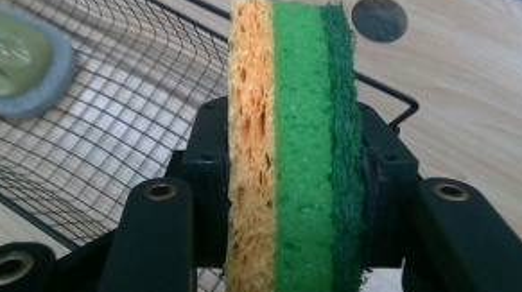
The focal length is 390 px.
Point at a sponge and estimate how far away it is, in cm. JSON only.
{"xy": [296, 190], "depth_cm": 7.5}
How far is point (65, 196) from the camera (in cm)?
28.0
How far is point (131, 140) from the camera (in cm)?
29.6
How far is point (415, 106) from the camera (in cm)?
18.3
